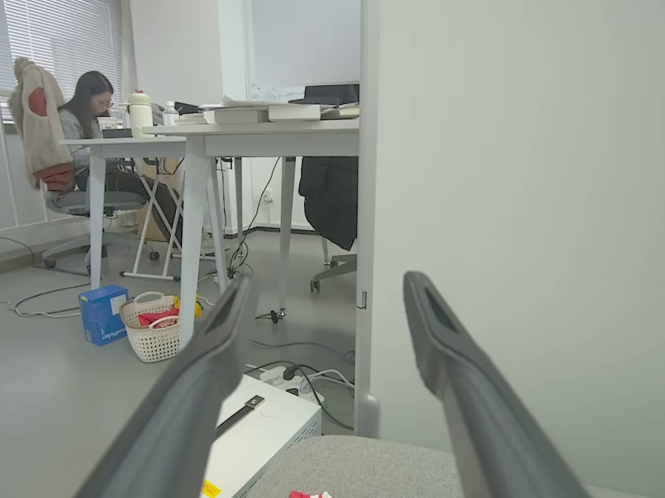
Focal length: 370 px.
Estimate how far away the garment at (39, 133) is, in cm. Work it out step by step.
Physical size ≈ 66.5 cm
Edge pixels: (30, 60), (47, 187)
Size in pixels = sqrt((47 - 30)^2 + (187 - 60)^2) = 128 px
Distance = focal length * physical size / size in pixels = 370 * 66.5 / 128 = 192.2 cm
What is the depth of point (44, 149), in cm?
188.9
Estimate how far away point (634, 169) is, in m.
0.435
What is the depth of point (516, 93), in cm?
46.9
